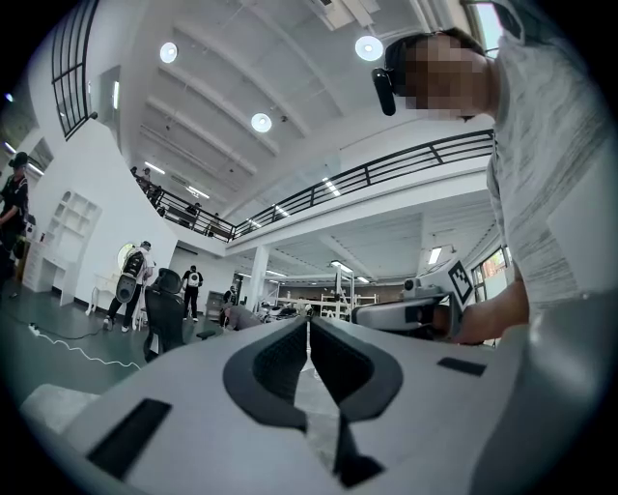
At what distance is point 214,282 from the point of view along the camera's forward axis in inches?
198.01

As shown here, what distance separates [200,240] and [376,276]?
22.382 feet

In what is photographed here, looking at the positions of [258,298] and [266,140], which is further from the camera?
[266,140]

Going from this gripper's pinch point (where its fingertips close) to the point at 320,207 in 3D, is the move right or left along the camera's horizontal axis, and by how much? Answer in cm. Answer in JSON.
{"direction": "right", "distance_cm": 20.5}

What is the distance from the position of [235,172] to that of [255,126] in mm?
3309

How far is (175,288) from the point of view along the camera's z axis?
901 mm

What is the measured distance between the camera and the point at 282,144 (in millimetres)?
4590

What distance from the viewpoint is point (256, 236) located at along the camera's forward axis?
3.71 meters

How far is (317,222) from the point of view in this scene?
8.652 ft

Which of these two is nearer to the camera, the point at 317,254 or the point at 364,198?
the point at 364,198

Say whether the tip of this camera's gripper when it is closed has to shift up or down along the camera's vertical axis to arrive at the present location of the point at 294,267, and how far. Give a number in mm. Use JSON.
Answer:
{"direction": "down", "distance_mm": 746}

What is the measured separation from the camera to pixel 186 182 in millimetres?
5461

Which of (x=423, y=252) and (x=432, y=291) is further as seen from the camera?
(x=423, y=252)

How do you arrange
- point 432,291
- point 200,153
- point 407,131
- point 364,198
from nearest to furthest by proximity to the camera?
point 432,291, point 364,198, point 407,131, point 200,153

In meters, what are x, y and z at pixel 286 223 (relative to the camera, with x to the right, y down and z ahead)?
(-0.472, -0.478, 3.072)

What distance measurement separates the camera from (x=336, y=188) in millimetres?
3116

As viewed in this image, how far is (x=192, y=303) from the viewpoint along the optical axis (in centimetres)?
371.5

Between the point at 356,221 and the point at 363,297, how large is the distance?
497.8cm

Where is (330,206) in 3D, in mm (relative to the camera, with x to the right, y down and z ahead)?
(383, -684, 2441)

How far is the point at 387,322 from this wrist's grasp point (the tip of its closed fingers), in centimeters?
8.2

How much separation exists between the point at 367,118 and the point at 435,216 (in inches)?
125.73

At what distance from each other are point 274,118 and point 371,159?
3.38 m

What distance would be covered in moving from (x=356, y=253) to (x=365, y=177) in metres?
2.22

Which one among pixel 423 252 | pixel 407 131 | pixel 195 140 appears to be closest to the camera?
pixel 407 131

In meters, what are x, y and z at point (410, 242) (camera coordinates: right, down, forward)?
(2.550, -0.099, 3.201)

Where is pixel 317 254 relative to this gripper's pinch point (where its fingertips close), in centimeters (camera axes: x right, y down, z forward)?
(26.6, 21.6, 442.4)

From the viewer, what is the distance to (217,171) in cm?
548.9
